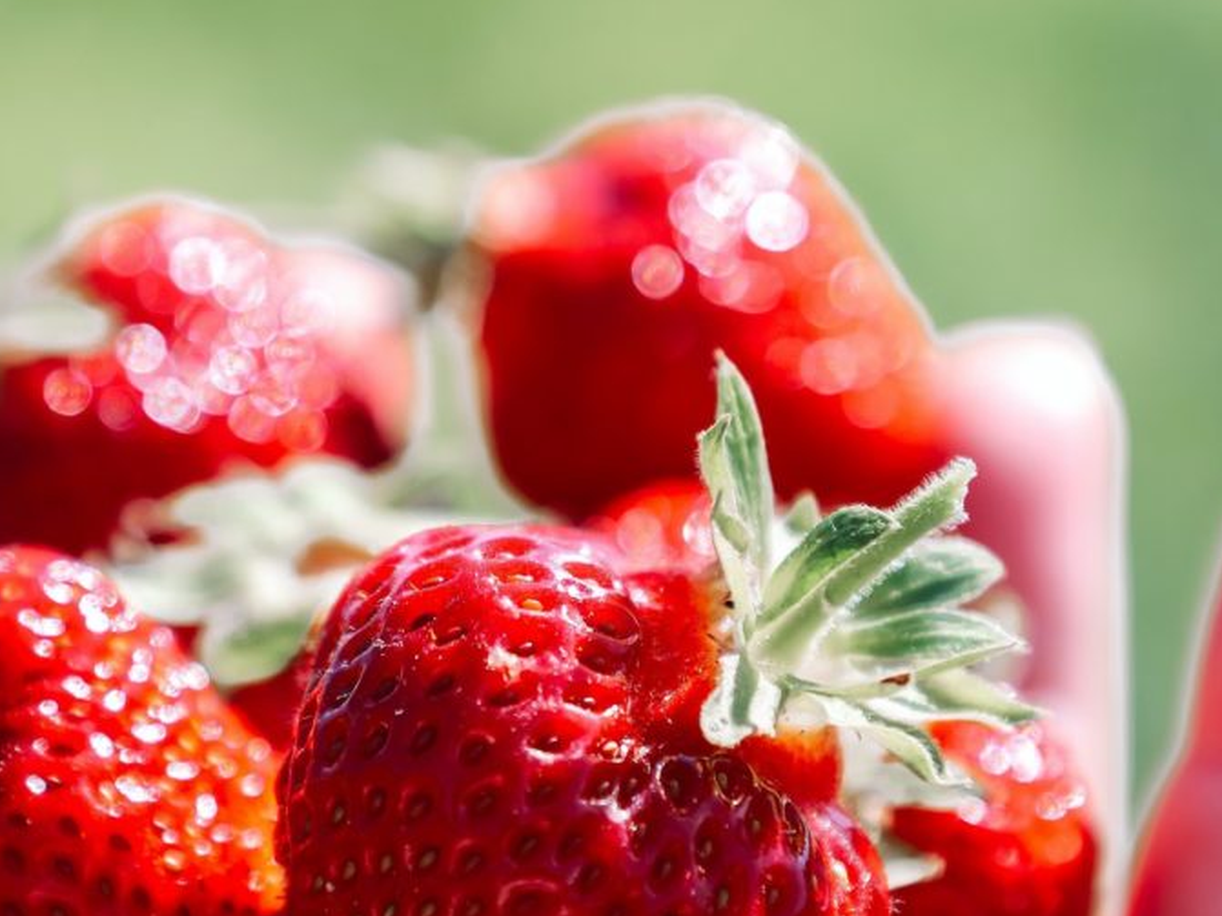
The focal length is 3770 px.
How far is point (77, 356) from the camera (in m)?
0.253
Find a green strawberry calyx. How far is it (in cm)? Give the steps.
Location: (845, 607)
Edge pixels: (703, 436), (960, 782)
Size in the image = √((960 - 703)² + (782 - 436)²) = 431 px
True size ≈ 2.2 cm
Depth = focal length × true size / size in the image = 3770 × 2.2 / 431 = 19.2 cm
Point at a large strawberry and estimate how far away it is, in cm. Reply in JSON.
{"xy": [605, 804], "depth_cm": 18.9}
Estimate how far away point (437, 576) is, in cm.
19.5
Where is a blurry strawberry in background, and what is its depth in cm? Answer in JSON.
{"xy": [157, 377], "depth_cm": 25.3}
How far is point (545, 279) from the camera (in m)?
0.261
